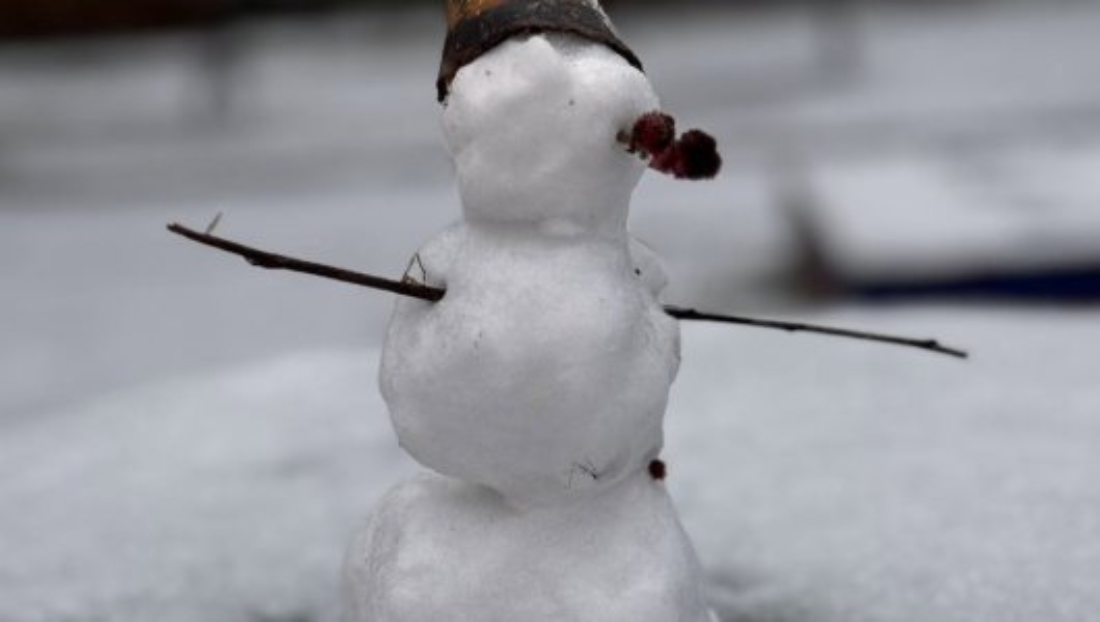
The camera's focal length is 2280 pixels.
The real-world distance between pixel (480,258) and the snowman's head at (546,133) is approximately 2.8 centimetres.
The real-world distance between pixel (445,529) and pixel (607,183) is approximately 7.9 centimetres.
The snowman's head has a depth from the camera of 43.4 centimetres.
